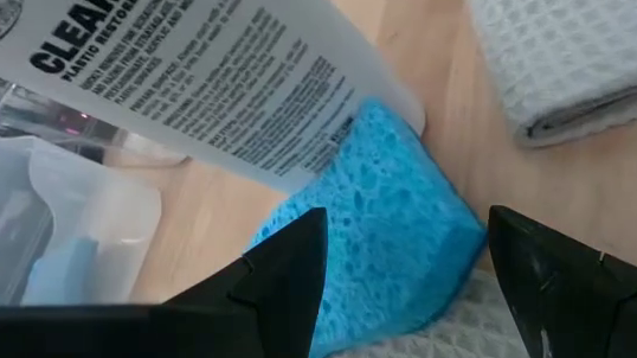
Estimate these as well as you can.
<question>If the picture loses rows of pixels from its top, does the blue sponge outlast the upright white bottle seen at <200, 65>?</question>
<answer>yes</answer>
<question>If this photo were rotated 180 degrees, would the upright white bottle seen at <200, 65> end up left of centre?</question>
<answer>no</answer>
<question>If the image were displayed upside down on a monitor, which of the upright white bottle seen at <200, 65> or the blue sponge would a viewer see further up the screen?</question>
<answer>the blue sponge</answer>
<question>If you guide a person sharing the camera's view toward the upright white bottle seen at <200, 65> by clock directions, with 12 straight ahead, is it closer to 9 o'clock or 3 o'clock?</question>
<answer>9 o'clock</answer>
